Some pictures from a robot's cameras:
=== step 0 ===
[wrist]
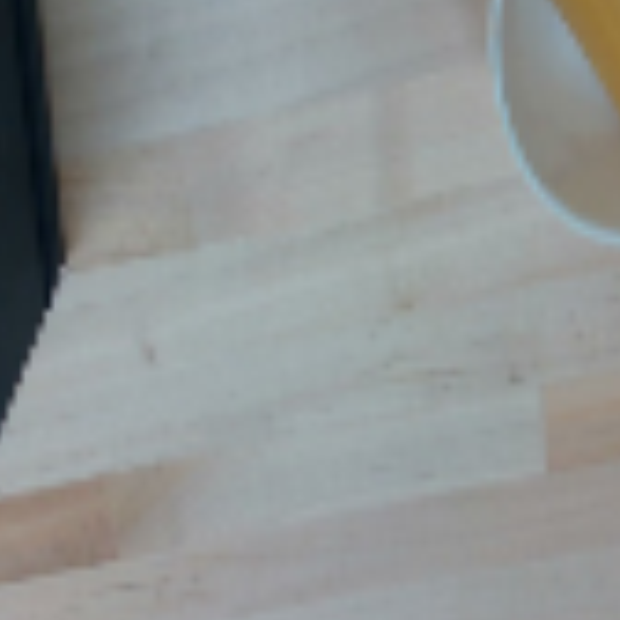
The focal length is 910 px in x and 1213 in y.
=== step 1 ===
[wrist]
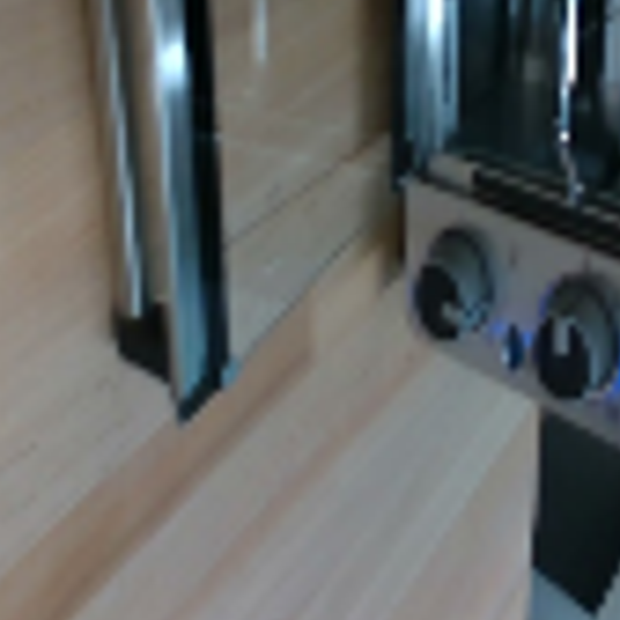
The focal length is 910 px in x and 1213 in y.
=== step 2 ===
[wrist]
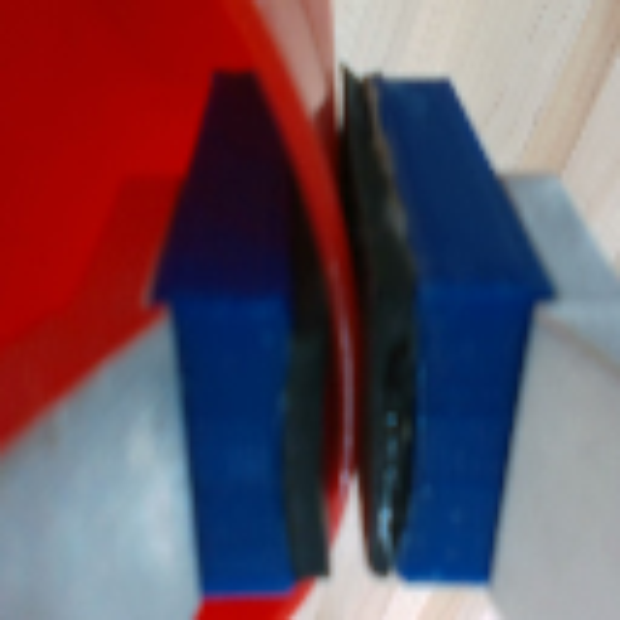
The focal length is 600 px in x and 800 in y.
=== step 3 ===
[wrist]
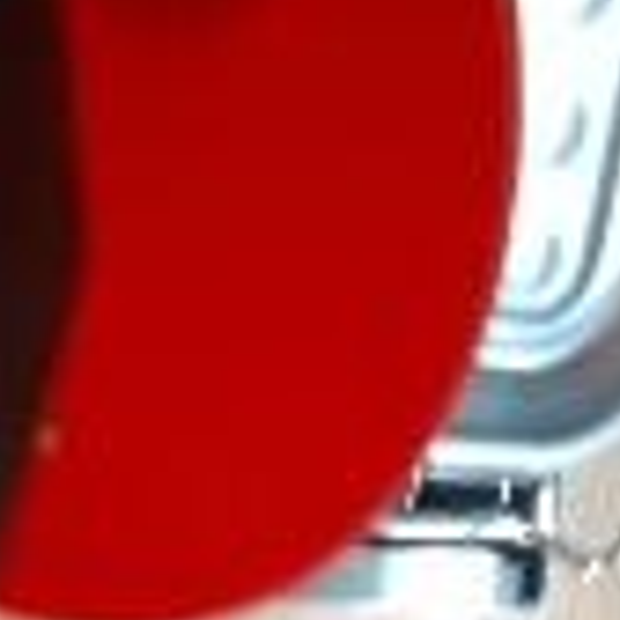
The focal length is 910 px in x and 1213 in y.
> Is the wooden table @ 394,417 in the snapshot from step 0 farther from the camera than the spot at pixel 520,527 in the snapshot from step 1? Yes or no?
No.
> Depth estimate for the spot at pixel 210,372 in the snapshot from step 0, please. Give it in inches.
15.1 inches.
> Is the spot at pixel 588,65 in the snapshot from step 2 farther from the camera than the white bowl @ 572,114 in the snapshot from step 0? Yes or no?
Yes.
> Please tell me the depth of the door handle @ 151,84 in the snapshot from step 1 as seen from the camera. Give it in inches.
12.1 inches.
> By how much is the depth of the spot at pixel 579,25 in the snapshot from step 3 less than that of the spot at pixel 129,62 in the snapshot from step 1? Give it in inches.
2.1 inches.
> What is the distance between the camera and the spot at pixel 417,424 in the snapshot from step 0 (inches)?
15.4 inches.
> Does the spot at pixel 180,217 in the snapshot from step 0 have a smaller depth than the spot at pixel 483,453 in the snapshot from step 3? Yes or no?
No.
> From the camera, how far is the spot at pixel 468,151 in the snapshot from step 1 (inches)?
18.1 inches.
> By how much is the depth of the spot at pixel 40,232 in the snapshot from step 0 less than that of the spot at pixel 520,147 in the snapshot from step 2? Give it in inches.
2.6 inches.
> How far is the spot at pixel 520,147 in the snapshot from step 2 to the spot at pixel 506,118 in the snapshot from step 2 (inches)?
0.8 inches.
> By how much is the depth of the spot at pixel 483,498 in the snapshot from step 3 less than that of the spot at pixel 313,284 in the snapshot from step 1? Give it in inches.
5.6 inches.
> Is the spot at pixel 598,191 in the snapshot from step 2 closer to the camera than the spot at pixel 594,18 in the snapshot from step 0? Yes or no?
No.
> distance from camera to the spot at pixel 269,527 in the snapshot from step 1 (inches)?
17.9 inches.
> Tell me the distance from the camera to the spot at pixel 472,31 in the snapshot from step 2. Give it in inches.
14.2 inches.
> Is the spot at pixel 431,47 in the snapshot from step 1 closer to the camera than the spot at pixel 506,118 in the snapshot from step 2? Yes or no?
No.
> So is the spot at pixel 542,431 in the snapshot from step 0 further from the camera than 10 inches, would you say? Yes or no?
Yes.
